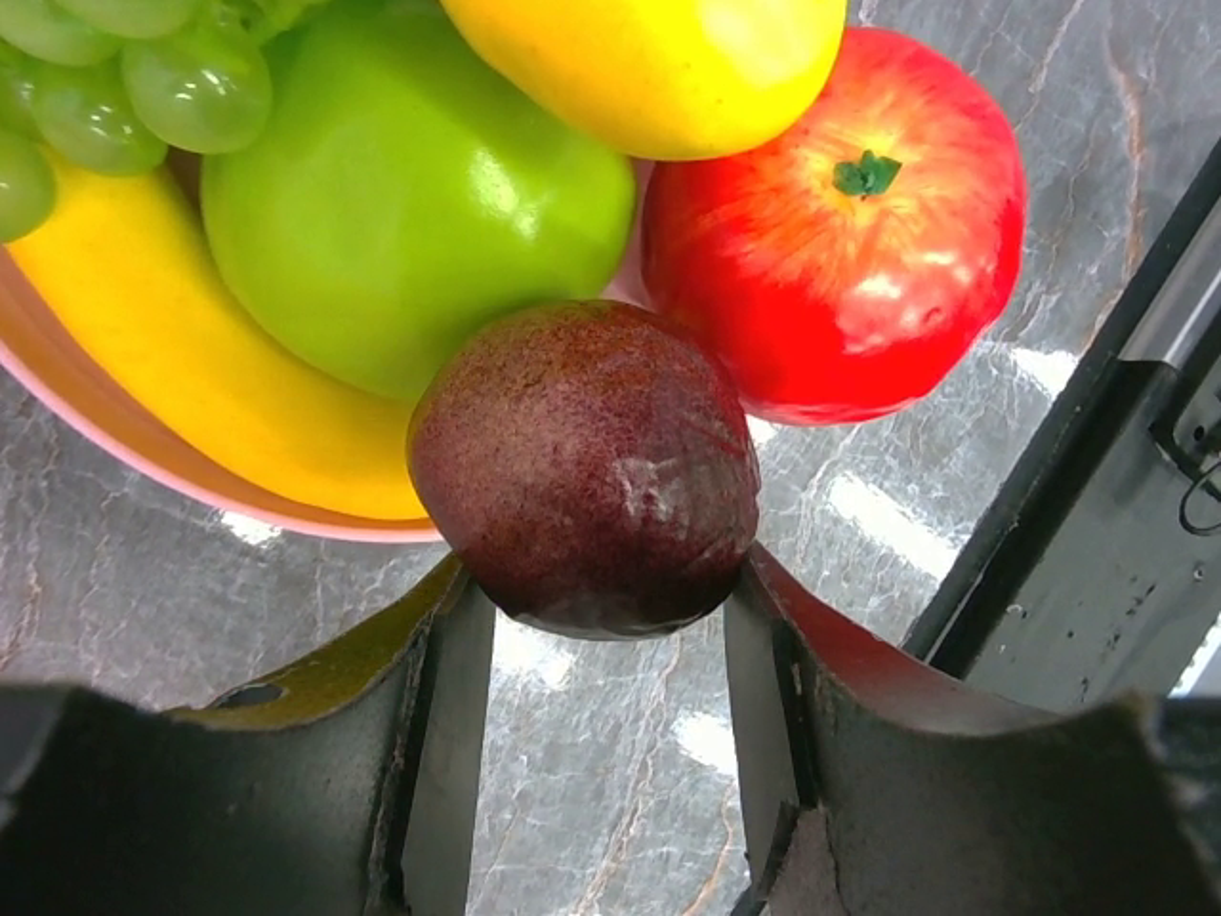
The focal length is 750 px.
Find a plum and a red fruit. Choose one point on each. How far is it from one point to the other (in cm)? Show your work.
Plum: pixel (582, 458), depth ≈ 10.3 cm
Red fruit: pixel (842, 287), depth ≈ 13.0 cm
Offset across the image ≈ 5.3 cm
Depth offset = 13.0 - 10.3 = 2.7 cm
Distance = √(offset across the image² + depth offset²) = √(5.3² + 2.7²) = 5.9 cm
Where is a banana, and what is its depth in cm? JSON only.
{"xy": [117, 262], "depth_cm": 13.8}
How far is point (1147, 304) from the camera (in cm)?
29.1
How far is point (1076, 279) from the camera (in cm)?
27.3
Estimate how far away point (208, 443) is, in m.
0.154
